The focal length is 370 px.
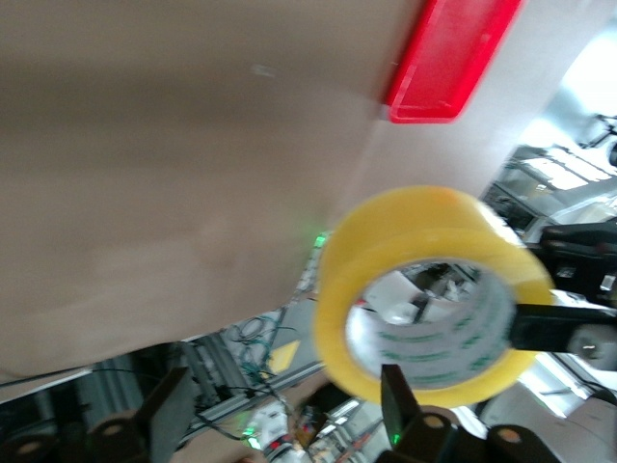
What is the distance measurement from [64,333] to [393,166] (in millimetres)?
764

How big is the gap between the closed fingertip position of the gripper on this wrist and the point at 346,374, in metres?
0.111

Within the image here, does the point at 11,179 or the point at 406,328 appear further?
the point at 11,179

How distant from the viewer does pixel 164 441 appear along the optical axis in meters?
0.124

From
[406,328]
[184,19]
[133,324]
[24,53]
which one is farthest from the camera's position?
[133,324]

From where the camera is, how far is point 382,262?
0.214 metres

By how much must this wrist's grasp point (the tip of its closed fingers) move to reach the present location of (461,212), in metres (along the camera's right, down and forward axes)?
(0.097, -0.076, 0.051)

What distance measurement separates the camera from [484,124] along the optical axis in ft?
3.436

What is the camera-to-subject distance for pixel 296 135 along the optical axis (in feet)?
2.151

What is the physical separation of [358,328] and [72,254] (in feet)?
1.559

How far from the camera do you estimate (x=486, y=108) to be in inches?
39.02

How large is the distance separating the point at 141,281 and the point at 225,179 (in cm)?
24.1

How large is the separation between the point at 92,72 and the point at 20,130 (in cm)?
10.1

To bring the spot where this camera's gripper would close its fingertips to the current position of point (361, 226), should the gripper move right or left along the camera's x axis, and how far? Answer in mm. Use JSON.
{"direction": "right", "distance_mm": 42}

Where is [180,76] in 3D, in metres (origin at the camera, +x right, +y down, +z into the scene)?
(-0.166, -0.202, 0.472)

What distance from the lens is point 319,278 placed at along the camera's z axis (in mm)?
248

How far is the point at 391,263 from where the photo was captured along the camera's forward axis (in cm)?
21.3

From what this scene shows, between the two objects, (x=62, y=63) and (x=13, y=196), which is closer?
(x=62, y=63)

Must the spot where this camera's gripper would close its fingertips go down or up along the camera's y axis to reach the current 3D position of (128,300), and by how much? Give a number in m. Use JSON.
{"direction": "down", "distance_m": 0.057}

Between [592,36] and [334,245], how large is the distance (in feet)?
4.237

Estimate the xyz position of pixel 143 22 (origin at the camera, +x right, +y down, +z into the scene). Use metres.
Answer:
(-0.186, -0.236, 0.410)

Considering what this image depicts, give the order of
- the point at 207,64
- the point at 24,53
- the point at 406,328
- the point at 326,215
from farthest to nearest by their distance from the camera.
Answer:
the point at 326,215 > the point at 207,64 > the point at 24,53 > the point at 406,328

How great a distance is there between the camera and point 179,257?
687 millimetres

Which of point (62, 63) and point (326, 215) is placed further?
point (326, 215)

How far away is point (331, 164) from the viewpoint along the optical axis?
2.511ft

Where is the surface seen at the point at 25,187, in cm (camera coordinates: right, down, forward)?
(-34.7, -5.8, 45.0)

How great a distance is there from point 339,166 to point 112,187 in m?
0.439
